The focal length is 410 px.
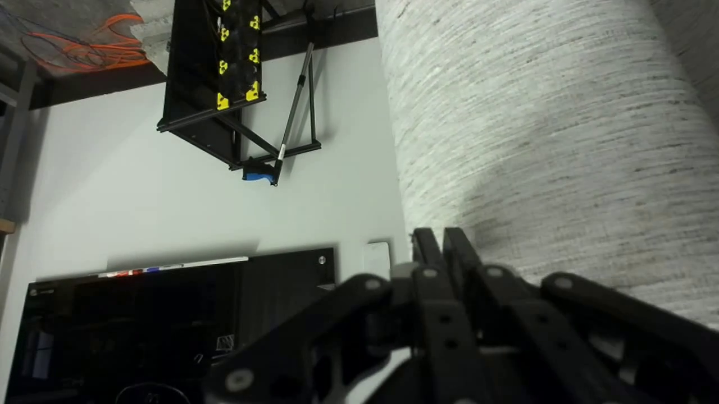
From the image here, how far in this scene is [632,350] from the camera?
4.06 inches

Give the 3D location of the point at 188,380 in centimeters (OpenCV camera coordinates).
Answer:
(-55.5, 57.0, 132.7)

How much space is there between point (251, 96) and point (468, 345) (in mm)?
1264

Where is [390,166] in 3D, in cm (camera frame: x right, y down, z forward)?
(10.0, -12.7, 141.8)

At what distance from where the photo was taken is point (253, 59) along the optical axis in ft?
4.293

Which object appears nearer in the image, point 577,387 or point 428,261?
point 577,387

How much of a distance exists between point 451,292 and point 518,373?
3.2 centimetres

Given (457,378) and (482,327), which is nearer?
(457,378)

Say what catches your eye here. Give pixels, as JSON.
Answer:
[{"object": "curtain", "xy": [550, 128]}, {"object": "dark screen", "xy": [140, 336]}, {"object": "white wall", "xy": [185, 208]}, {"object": "black rack", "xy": [194, 83]}]

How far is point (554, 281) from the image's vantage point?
121 millimetres

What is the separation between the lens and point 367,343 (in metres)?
0.123

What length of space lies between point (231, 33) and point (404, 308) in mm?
1476

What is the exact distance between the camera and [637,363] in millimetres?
102

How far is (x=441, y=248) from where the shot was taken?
0.167 meters

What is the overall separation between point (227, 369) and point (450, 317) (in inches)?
2.04

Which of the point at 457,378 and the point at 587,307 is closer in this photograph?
the point at 457,378

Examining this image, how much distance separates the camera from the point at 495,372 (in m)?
0.089

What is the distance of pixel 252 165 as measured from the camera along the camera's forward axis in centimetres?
153.7
